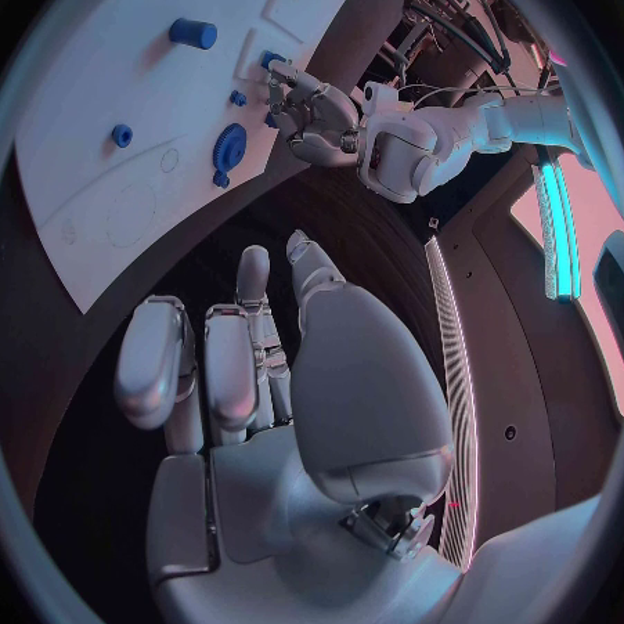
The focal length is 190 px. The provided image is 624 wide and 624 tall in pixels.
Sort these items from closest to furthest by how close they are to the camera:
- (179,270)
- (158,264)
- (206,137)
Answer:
(206,137) → (158,264) → (179,270)

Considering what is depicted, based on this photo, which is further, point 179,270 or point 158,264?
point 179,270

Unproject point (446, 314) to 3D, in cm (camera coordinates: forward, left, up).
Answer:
(156.2, -131.7, -1.7)

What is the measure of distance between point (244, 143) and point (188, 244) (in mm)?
177

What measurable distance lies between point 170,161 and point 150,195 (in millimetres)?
38

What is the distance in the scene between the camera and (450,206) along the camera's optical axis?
2.29 m

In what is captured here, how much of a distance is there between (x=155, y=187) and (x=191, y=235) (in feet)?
0.49

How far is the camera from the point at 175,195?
180mm

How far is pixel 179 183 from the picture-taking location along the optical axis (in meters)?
0.17

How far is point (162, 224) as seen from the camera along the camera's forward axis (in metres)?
0.19

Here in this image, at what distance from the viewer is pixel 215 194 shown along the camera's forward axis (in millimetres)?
265

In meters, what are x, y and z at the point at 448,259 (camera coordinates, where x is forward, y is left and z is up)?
(2.001, -1.765, 0.544)

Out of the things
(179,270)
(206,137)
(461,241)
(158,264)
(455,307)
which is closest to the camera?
(206,137)

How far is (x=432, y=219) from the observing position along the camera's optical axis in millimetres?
2354

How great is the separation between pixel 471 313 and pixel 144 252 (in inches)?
81.81

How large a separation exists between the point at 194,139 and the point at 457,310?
2100 mm

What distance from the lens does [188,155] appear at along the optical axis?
0.529 feet

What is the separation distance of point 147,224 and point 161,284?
0.13 m

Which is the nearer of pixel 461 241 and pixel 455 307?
pixel 455 307

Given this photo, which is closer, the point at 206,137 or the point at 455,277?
the point at 206,137

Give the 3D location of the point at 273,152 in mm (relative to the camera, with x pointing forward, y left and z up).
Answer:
(368, 87, 296)

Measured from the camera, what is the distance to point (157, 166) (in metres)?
0.13

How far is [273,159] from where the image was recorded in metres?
0.39
